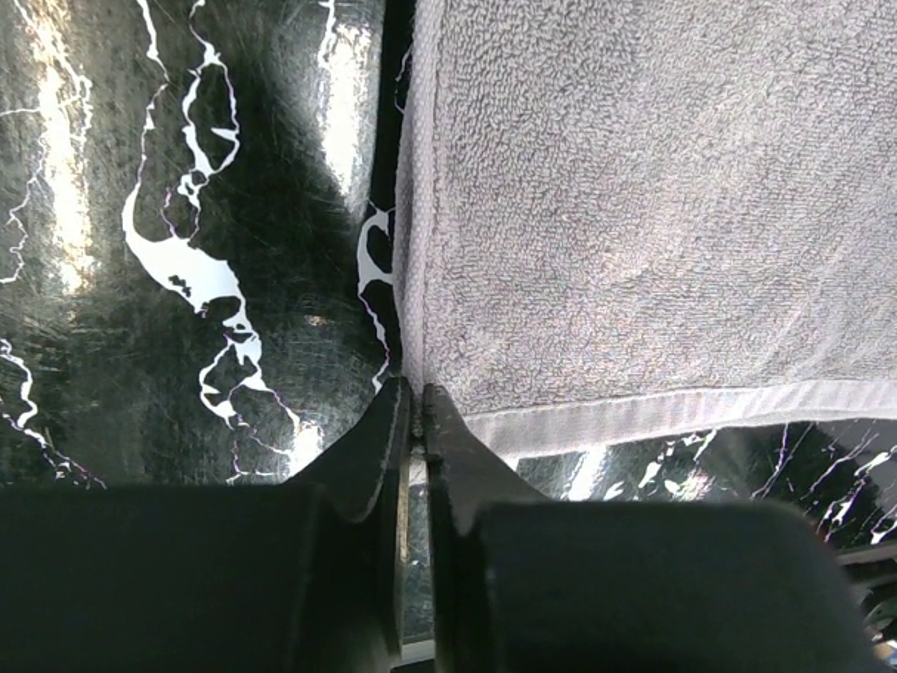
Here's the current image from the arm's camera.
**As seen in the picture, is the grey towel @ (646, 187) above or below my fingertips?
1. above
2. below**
1

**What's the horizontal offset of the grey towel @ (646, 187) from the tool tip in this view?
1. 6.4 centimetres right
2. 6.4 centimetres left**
1

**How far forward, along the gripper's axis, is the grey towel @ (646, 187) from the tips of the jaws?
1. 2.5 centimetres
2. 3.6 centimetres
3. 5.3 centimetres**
3

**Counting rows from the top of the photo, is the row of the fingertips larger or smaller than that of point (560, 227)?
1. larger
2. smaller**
1

